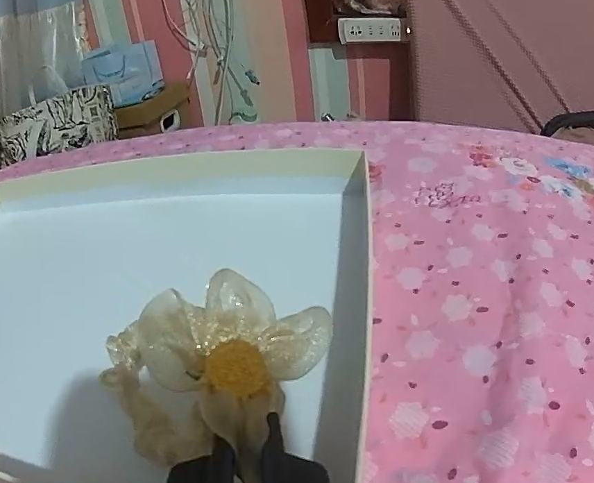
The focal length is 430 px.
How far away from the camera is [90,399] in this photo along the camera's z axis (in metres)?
0.162

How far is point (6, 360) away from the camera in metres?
0.183

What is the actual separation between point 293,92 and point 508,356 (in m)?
0.974

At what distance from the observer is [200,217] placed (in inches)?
11.12

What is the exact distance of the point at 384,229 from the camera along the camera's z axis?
255 millimetres

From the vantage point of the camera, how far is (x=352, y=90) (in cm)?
102.5

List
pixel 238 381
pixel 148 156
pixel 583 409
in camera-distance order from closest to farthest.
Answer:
pixel 238 381
pixel 583 409
pixel 148 156

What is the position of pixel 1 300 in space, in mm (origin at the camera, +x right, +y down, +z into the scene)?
(-189, 32, 226)

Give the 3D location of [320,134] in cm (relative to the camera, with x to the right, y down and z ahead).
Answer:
(2.3, -9.8, 38.5)

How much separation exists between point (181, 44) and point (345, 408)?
3.482ft

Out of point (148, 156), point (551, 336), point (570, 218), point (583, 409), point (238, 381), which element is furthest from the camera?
point (148, 156)

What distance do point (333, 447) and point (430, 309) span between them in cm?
8.6

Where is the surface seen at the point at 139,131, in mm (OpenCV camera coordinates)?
(-320, -241, 838)

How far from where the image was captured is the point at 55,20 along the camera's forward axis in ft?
2.962

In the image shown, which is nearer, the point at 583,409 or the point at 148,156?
the point at 583,409

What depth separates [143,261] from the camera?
24.7cm

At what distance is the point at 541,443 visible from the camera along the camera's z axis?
0.127 m

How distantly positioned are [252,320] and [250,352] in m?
0.014

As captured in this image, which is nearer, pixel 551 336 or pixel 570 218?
pixel 551 336

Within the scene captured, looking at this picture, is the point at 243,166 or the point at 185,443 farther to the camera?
the point at 243,166

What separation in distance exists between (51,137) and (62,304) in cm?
60.0

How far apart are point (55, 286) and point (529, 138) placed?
1.443 feet

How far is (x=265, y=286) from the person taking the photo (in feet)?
0.716
